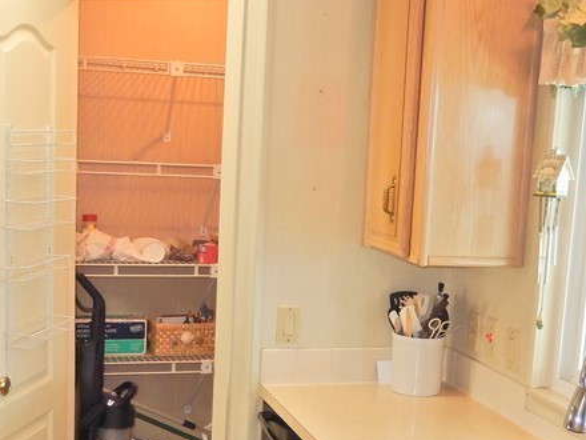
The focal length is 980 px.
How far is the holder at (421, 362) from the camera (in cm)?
295.9
